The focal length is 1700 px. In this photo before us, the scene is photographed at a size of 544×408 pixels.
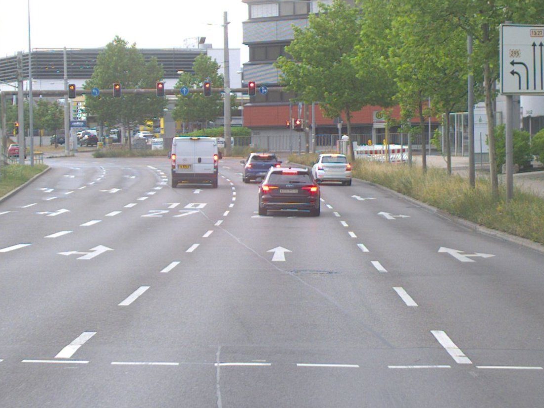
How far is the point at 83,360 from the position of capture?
1357cm

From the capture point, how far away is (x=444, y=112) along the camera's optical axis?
249ft

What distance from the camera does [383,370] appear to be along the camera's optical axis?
13.2 m

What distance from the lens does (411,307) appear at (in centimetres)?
1904

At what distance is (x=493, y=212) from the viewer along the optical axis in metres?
44.6

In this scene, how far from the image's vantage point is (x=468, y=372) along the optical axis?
13.3 meters

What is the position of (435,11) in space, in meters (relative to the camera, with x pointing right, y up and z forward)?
(4.24, 4.97, 44.03)

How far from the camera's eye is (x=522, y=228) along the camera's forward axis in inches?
1426

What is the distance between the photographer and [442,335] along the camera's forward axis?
52.4ft

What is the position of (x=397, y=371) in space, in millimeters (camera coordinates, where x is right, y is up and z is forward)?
(998, -1323, 13559)

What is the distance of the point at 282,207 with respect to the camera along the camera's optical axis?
48.4m

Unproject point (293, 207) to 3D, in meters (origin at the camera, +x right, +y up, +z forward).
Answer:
(0.60, -0.10, 48.57)
